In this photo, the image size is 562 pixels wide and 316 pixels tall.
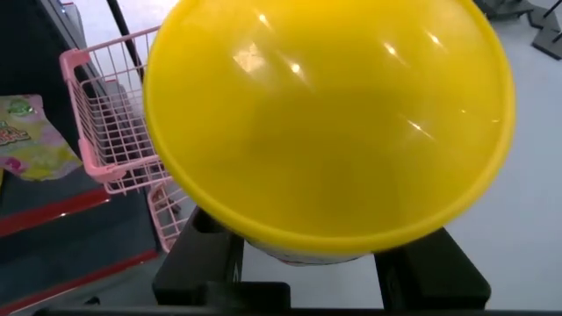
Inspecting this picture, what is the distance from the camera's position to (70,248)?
952mm

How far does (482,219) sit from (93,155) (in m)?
1.468

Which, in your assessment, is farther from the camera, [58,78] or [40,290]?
[40,290]

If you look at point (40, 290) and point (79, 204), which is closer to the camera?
point (79, 204)

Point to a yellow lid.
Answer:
(329, 114)

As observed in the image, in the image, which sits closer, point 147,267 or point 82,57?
point 82,57

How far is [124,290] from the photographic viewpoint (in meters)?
1.010

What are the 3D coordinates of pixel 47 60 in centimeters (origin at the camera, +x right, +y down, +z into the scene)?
(-52.6, -23.0, 66.3)

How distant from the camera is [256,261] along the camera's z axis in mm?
1089

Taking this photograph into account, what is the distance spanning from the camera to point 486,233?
1246 mm

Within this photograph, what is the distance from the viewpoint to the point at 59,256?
0.938 m

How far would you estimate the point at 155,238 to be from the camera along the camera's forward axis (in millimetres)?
1004

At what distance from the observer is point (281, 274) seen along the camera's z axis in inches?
42.56

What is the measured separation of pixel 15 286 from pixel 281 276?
83.0 cm

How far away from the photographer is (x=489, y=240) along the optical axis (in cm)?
122.7

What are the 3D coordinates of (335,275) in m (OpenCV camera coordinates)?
(0.214, 0.438, 1.108)

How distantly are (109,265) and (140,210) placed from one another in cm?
19.5

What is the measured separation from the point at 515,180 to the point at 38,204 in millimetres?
1834
